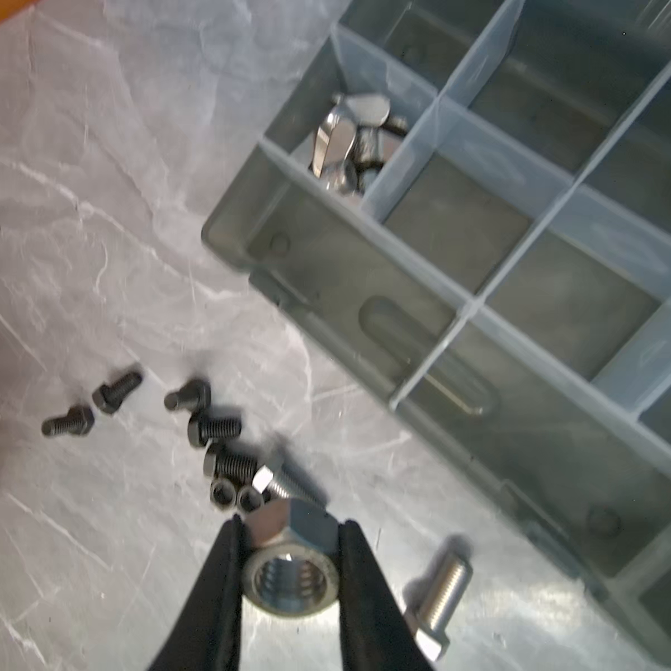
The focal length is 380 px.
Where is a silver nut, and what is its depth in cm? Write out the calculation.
Pixel: (290, 569)
Endpoints: (291, 499), (291, 617)
Span in the image = 617 - 499 = 118 px
True span ≈ 2.9 cm
Depth = focal length × true span / span in the image = 380 × 2.9 / 118 = 9.3 cm
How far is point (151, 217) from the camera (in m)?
0.302
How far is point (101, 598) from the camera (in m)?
0.302
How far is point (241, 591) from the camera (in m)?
0.082
